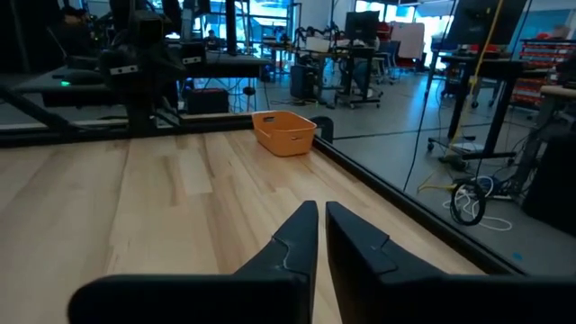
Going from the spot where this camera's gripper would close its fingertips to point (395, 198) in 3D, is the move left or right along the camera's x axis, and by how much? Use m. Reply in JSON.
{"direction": "right", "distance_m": 0.151}

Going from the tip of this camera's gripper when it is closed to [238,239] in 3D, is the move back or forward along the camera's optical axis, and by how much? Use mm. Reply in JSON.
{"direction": "forward", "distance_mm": 250}

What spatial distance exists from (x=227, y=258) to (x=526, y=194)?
8.019 feet

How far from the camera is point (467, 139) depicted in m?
3.149

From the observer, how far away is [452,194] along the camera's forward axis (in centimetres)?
206.6

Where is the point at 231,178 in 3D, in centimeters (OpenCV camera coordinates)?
(-10.2, 2.5, 50.6)

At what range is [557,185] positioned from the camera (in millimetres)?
1873

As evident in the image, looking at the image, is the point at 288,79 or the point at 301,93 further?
the point at 288,79

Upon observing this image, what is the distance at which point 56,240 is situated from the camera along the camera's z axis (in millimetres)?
340

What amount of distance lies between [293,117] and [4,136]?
60.2 centimetres

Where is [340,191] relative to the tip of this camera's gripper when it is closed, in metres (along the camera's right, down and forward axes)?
(0.072, 0.027, 0.375)

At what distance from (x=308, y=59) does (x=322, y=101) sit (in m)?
0.860

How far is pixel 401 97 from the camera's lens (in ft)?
17.766

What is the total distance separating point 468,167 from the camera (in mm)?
2754

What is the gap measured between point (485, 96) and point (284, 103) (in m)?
3.723

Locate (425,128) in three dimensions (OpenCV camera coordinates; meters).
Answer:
(1.797, -0.477, 3.901)

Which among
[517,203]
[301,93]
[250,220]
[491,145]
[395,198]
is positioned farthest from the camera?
[301,93]

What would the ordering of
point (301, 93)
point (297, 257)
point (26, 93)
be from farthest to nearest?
point (301, 93) → point (26, 93) → point (297, 257)

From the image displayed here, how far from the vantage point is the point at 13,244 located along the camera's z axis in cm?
33.1

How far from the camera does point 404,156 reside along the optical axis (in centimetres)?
299.5

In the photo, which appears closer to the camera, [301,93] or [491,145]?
[491,145]

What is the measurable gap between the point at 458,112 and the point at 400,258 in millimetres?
3506

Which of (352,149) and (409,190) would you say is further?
(352,149)

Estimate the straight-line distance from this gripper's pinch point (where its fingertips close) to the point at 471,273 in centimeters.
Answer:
30.8

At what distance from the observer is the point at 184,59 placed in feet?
1.820

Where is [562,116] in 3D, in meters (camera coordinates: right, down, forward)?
(1.999, -0.350, 2.137)

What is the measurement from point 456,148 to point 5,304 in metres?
3.261
